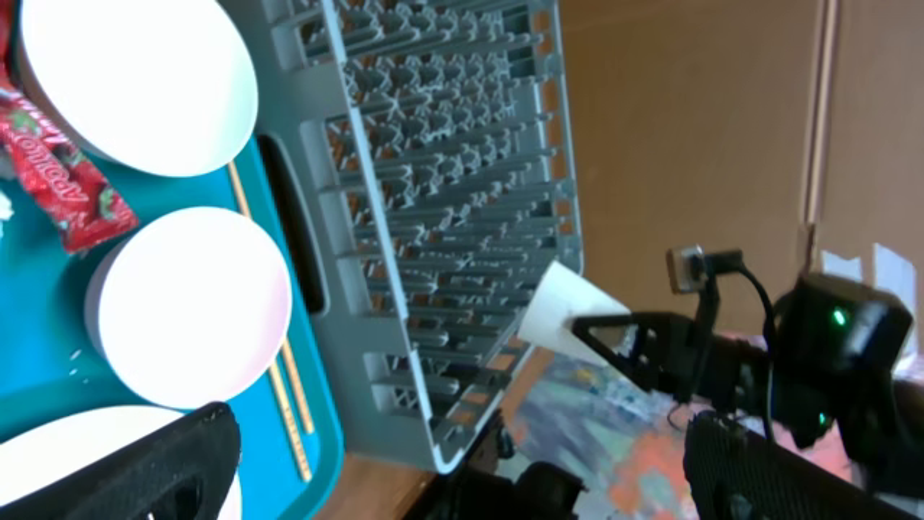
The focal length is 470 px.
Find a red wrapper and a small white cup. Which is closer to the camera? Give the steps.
Red wrapper: pixel (72, 192), depth: about 21.8 cm
Small white cup: pixel (188, 304), depth: about 30.1 cm
Compare the depths: 21.8 < 30.1
Answer: red wrapper
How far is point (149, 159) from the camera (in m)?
0.255
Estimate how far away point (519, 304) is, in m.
0.670
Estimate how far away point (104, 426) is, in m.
0.259
